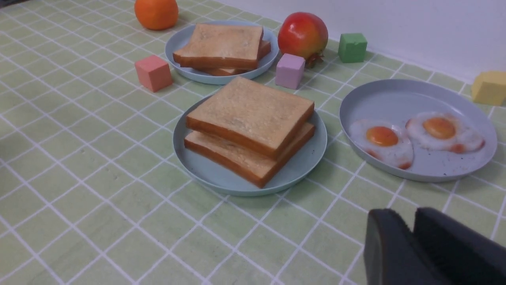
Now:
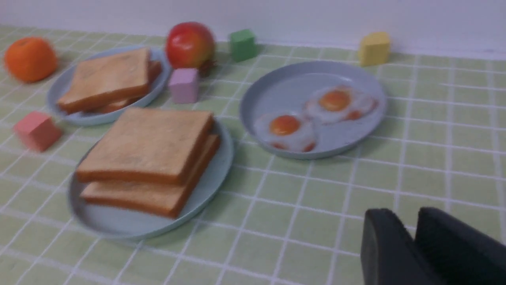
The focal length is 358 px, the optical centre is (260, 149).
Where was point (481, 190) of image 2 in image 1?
out of view
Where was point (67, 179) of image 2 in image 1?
[173, 122]
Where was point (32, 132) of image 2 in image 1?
[150, 72]
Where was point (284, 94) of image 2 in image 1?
[387, 106]
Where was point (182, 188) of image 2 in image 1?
[273, 162]
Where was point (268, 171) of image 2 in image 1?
[356, 175]
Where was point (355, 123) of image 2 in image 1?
[457, 157]
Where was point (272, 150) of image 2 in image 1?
[365, 156]
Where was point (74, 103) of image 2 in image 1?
[189, 58]
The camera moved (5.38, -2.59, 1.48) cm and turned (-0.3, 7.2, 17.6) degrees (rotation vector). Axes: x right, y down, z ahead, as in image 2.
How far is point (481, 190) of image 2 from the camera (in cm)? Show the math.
Same point in image 1: out of view, so can't triangulate
Depth ≈ 36.2 cm
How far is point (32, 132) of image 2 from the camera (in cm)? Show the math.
Same point in image 1: (150, 72)
Lens distortion: small
With the camera's turn undone = (150, 72) rotated by (0.3, -7.2, -17.6) degrees = (79, 112)
Disparity in x = 79 − 32 = 47 px
Pixels from centre = 79 − 260 = -181 px
Depth = (focal length × move right − pixels from centre × move ahead) / disparity = (358 × 5.38 − (-181) × 1.48) / 47 = (1926.04 − (-267.88)) / 47 = 2193.92 / 47 = 46.7 cm
